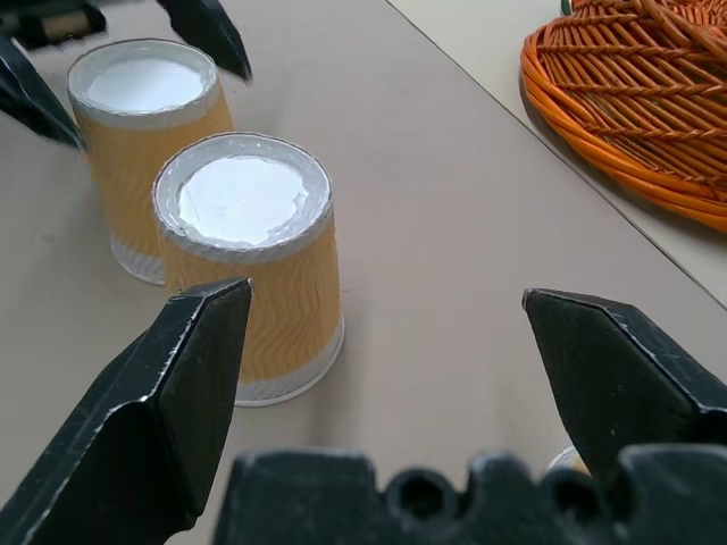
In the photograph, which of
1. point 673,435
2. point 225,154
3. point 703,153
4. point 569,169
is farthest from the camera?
point 569,169

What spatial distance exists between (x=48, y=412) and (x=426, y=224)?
7.74 inches

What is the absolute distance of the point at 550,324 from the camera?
94mm

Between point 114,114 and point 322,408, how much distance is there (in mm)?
135

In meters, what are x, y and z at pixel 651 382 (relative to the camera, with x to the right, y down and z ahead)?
(0.043, 0.016, 0.064)

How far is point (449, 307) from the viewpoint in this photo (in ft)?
0.726

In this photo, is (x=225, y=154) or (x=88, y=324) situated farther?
(x=88, y=324)

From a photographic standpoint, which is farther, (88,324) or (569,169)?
(569,169)

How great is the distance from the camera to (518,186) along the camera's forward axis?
283 mm

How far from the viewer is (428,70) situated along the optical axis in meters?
0.367

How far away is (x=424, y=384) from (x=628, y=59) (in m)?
0.249

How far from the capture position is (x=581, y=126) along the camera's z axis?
292mm

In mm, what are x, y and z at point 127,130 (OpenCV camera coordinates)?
(-84, -52, 163)

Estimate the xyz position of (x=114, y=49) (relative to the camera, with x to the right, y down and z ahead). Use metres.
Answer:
(-0.099, -0.091, 0.181)

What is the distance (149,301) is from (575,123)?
0.278 meters

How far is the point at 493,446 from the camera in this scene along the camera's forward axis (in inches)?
7.06

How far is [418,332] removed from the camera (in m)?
0.210

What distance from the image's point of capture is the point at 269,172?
0.500 ft

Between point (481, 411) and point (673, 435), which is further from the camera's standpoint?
point (481, 411)

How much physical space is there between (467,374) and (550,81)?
239 millimetres

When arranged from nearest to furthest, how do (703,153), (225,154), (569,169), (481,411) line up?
1. (225,154)
2. (481,411)
3. (703,153)
4. (569,169)

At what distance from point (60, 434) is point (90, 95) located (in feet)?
0.494

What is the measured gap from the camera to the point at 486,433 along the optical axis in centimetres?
18.2
